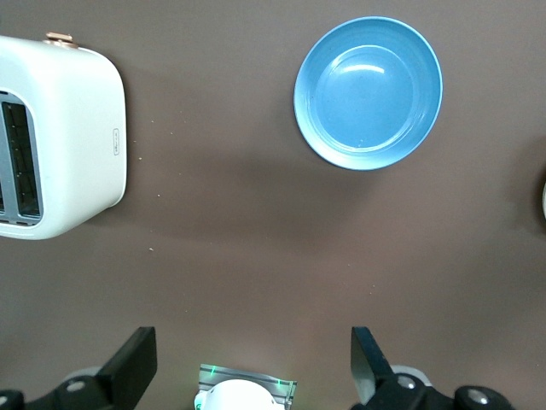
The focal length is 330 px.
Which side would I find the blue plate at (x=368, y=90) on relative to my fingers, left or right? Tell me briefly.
The blue plate is positioned to the gripper's right.

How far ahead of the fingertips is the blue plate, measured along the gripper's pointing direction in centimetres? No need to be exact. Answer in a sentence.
Along the tool axis, the blue plate sits beyond the tool tip by 32 cm.

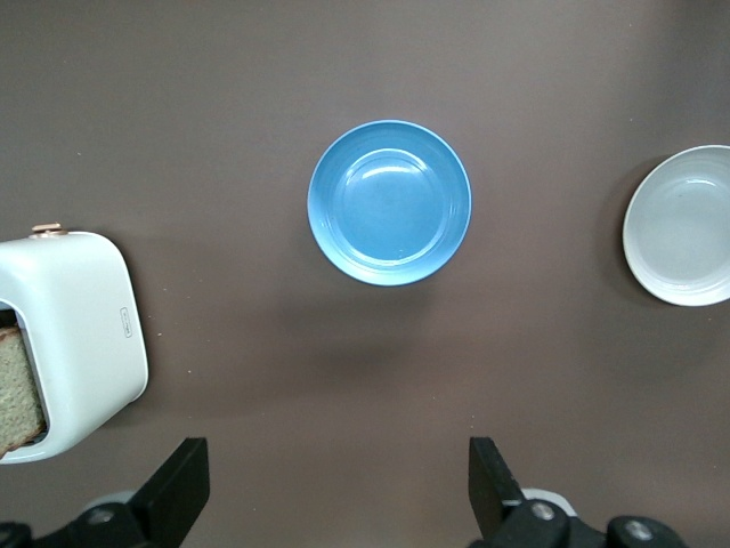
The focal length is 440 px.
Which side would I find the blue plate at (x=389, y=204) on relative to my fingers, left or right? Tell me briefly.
The blue plate is positioned to the gripper's right.

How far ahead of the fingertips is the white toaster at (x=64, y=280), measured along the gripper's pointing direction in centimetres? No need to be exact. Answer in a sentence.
Along the tool axis, the white toaster sits beyond the tool tip by 29 cm.

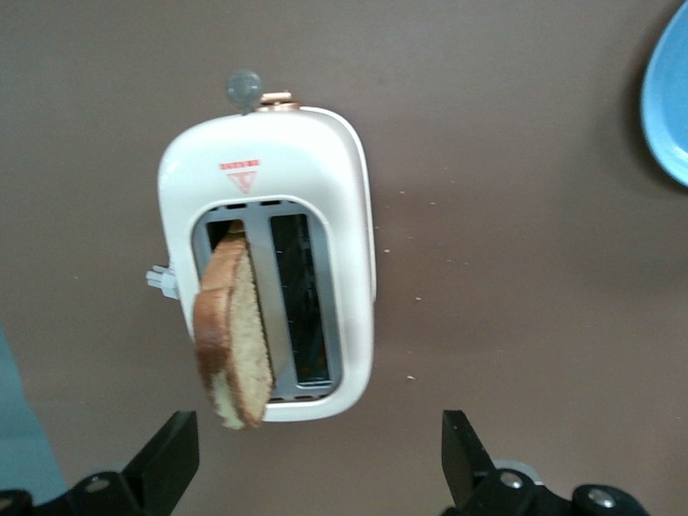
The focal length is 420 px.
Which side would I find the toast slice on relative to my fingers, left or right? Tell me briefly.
The toast slice is positioned to the gripper's left.

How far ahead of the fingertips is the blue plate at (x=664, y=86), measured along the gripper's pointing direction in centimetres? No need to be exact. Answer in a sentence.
Along the tool axis, the blue plate at (x=664, y=86) sits beyond the tool tip by 21 cm.

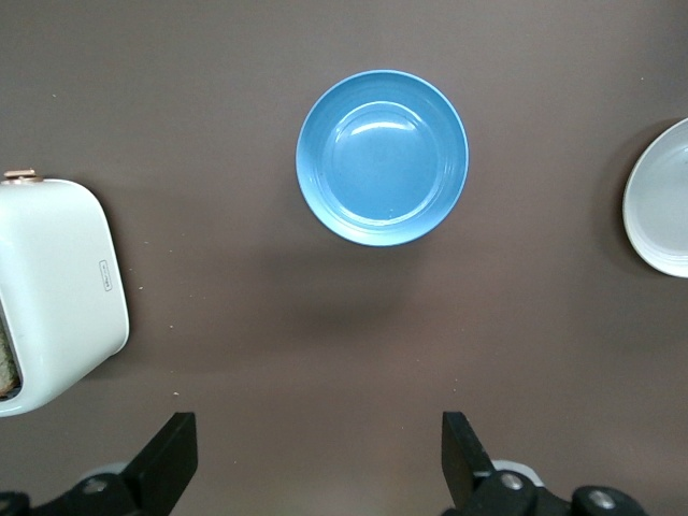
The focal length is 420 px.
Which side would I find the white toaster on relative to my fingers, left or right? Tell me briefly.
The white toaster is positioned to the gripper's left.

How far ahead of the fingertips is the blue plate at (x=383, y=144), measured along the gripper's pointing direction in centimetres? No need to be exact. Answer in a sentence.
Along the tool axis, the blue plate sits beyond the tool tip by 35 cm.

